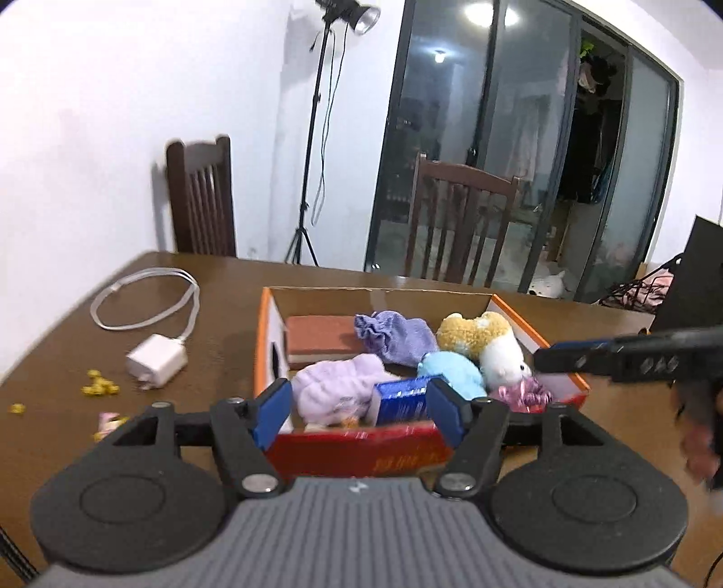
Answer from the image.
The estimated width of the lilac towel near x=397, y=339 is 6 cm.
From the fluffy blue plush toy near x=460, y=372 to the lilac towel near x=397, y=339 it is 8 cm.
